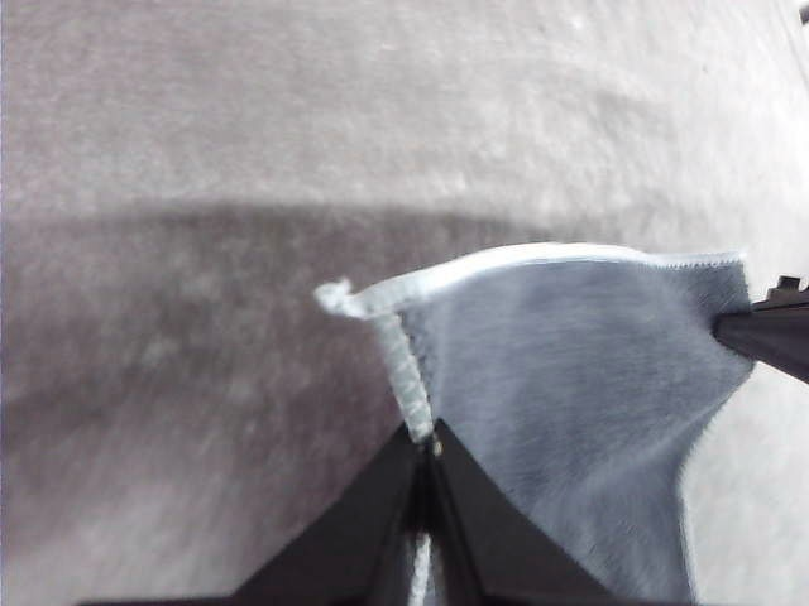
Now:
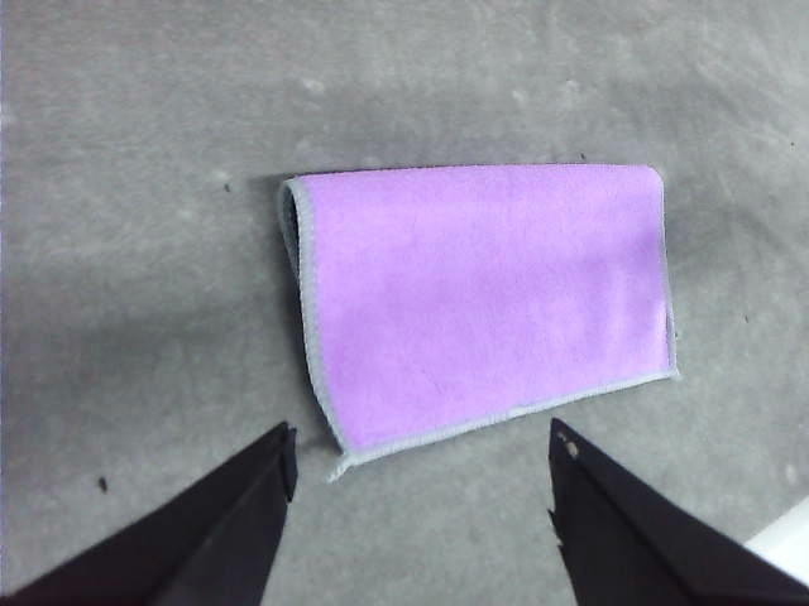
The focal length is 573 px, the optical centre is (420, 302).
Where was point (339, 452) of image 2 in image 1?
out of view
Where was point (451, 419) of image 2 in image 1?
out of view
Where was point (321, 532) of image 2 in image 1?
out of view
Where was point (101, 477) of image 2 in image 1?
out of view
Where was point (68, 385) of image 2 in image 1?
out of view
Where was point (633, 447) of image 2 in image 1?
out of view
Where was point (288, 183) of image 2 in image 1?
out of view
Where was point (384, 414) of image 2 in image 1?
out of view
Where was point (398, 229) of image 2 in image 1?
out of view
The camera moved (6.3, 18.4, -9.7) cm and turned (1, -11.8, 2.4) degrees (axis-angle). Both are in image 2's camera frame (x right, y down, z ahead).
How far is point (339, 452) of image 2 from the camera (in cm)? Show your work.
In image 1: out of view, so can't triangulate
Estimated depth ≈ 24.8 cm
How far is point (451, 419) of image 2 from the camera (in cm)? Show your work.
In image 1: out of view, so can't triangulate
Estimated depth ≈ 27.2 cm
